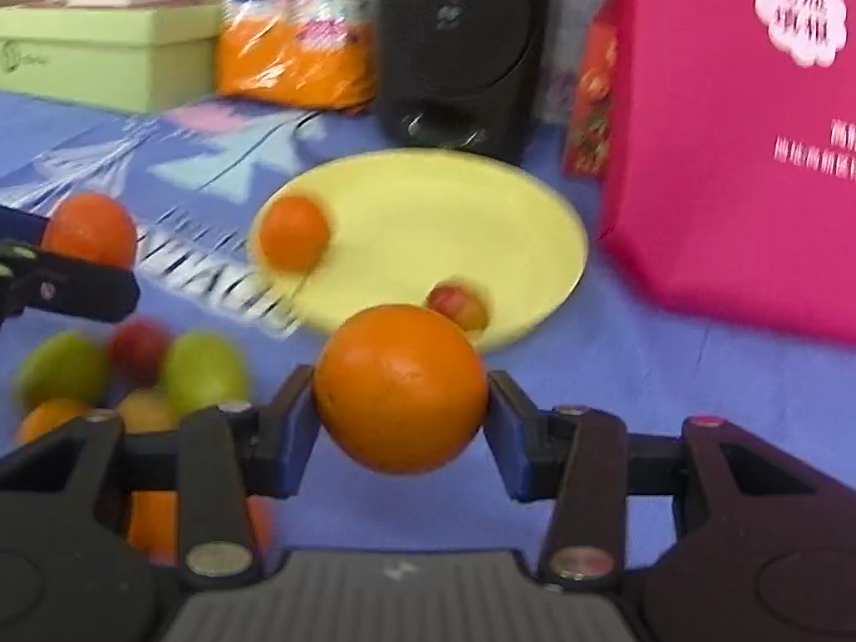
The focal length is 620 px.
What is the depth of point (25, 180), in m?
0.387
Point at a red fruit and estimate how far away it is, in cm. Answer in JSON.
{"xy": [135, 348], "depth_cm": 24.4}
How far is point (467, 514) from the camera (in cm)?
20.3
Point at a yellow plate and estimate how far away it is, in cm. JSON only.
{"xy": [417, 217], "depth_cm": 37.8}
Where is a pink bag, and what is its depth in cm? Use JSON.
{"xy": [819, 156], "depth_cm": 28.4}
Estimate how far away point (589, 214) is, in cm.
39.2
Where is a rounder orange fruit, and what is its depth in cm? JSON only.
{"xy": [399, 378], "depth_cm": 11.3}
